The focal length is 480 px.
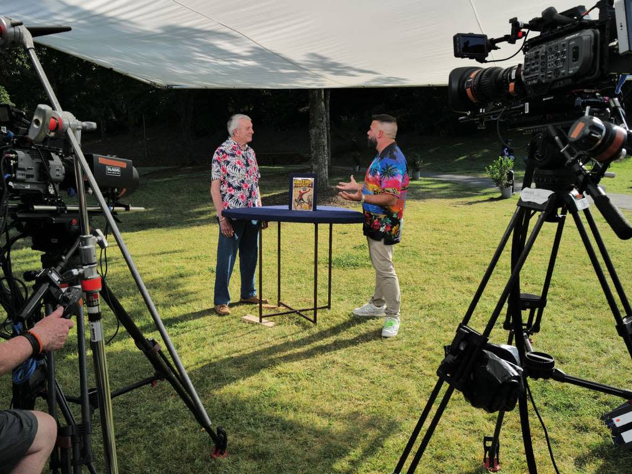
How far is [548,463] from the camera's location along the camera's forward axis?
2.65 metres

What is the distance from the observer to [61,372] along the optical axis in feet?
11.7

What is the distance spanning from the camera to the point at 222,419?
3.03 meters

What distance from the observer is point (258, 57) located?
19.4 feet

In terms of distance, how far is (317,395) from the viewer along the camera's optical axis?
334 centimetres

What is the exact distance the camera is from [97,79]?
70.3ft

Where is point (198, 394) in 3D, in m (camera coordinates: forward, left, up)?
(3.31, 0.81, -1.09)

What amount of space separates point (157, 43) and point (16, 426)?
477 centimetres

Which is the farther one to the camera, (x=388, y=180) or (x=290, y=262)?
(x=290, y=262)

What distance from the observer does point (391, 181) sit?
13.3 feet

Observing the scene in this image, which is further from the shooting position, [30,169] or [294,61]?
[294,61]

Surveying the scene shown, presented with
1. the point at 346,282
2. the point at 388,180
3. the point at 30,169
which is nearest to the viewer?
the point at 30,169

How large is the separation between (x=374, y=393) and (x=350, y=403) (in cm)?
21

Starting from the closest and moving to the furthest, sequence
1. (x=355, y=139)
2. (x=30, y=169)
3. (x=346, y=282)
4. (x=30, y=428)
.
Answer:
(x=30, y=428)
(x=30, y=169)
(x=346, y=282)
(x=355, y=139)

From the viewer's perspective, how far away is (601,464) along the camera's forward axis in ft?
8.56

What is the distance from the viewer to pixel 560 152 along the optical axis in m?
1.88

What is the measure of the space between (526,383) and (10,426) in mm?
1988

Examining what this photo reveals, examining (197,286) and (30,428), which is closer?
(30,428)

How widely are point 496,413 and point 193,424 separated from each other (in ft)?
6.29

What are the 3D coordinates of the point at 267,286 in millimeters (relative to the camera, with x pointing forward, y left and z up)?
(5784, 585, -599)

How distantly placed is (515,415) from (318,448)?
1325 millimetres

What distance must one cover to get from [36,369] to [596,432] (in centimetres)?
303

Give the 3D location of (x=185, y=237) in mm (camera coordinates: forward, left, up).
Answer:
(8762, 2393, 0)
